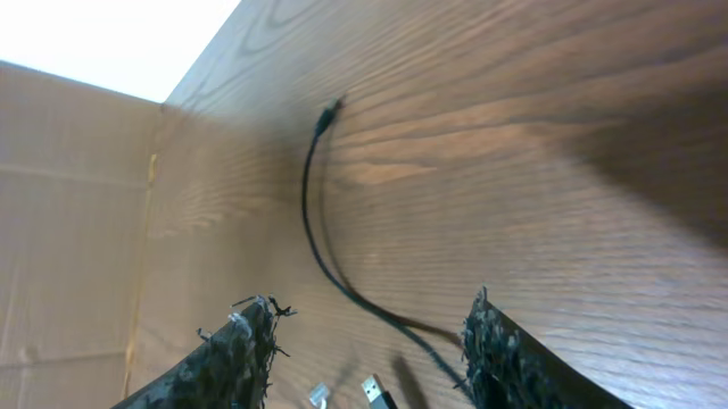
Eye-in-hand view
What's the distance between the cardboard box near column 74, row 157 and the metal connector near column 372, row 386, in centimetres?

I'd say 88.9 cm.

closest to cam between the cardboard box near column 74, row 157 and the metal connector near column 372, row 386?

The metal connector is closer to the camera.

